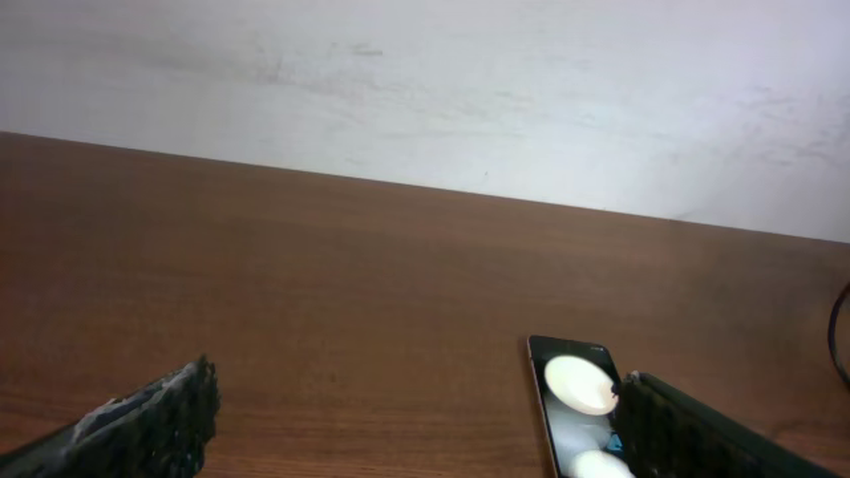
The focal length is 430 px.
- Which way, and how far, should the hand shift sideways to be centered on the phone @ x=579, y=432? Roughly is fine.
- 0.11 metres right.
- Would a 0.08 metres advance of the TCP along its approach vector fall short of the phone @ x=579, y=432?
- Yep.
